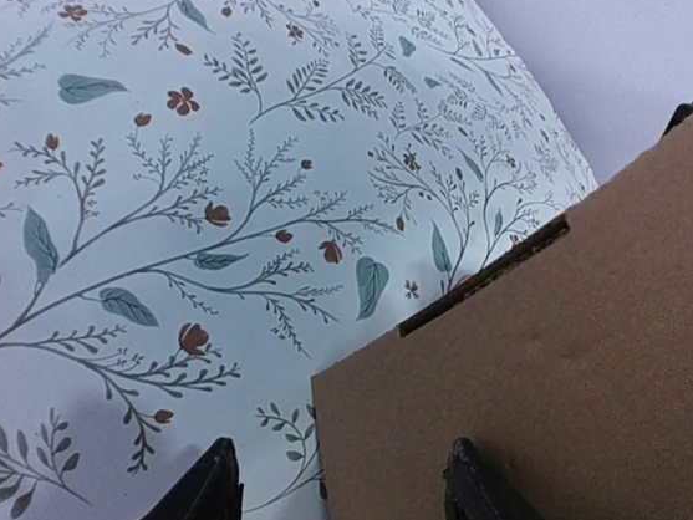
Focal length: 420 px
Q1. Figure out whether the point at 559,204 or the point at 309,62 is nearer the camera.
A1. the point at 309,62

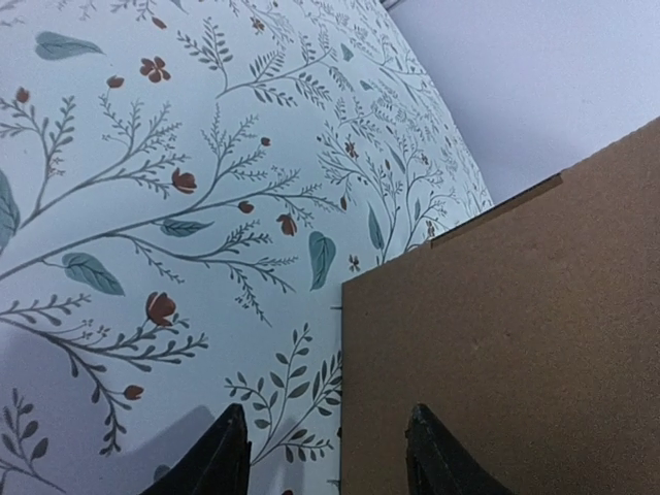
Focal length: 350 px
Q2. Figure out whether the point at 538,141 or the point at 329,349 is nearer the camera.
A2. the point at 329,349

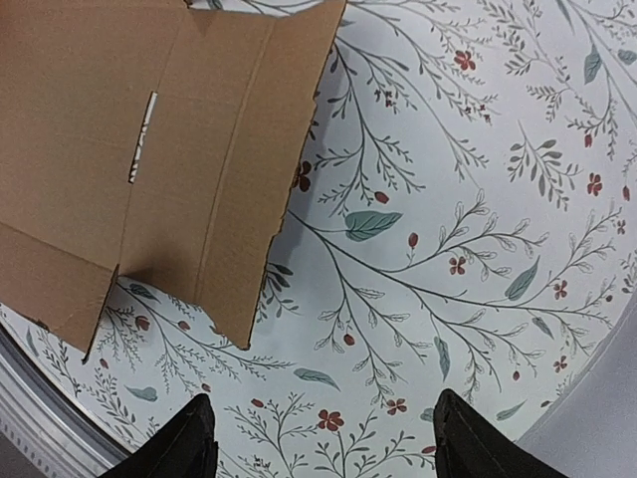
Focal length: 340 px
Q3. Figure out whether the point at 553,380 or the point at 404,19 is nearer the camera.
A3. the point at 404,19

